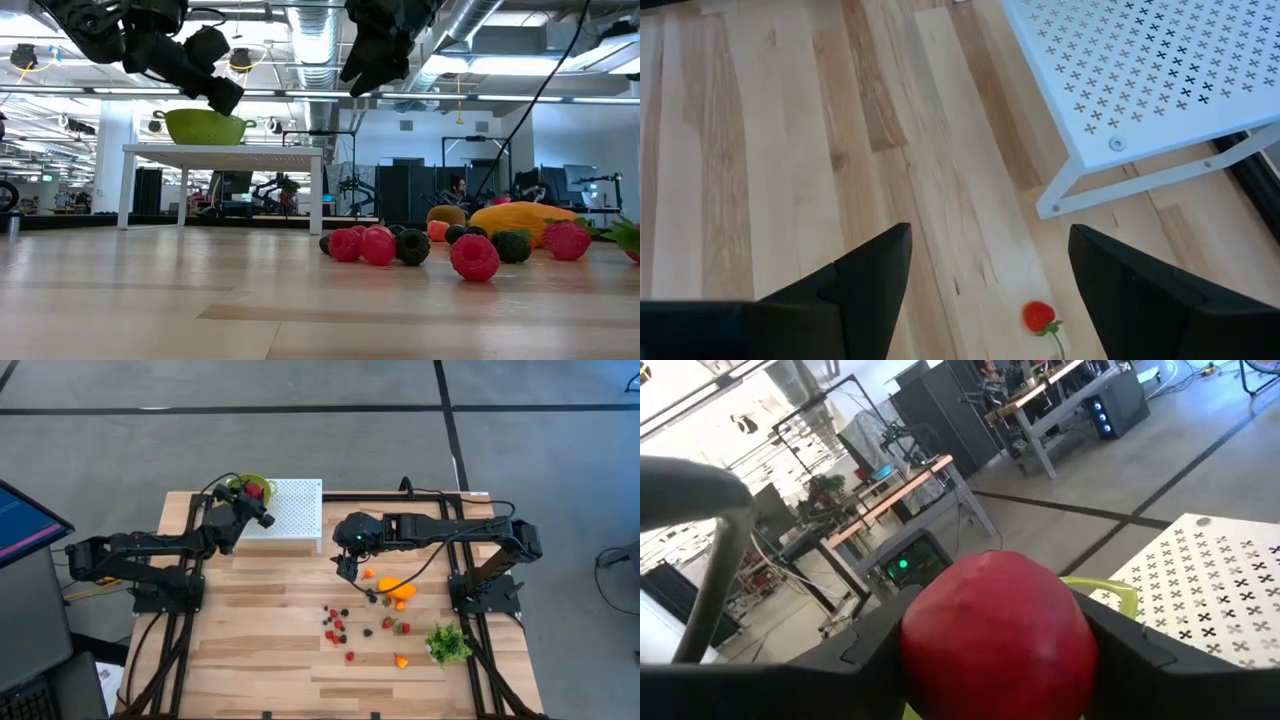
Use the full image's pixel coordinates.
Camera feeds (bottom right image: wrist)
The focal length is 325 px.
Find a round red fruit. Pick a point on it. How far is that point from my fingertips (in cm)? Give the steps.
Where the fingertips would meet: at (992, 599), depth ≈ 11.0 cm
Round red fruit: at (995, 630), depth ≈ 6.6 cm
Ahead = object depth - fingertip depth = 6.6 - 11.0 = -4.4 cm
Right of the fingertips ≈ -0.3 cm
Down from the fingertips ≈ -0.1 cm
Total distance = √(ahead² + right² + down²) = √((-4.4)² + (-0.3)² + (-0.1)²) = 4.4 cm
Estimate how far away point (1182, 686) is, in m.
0.05
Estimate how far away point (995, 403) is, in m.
3.54
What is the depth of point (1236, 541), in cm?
21.6
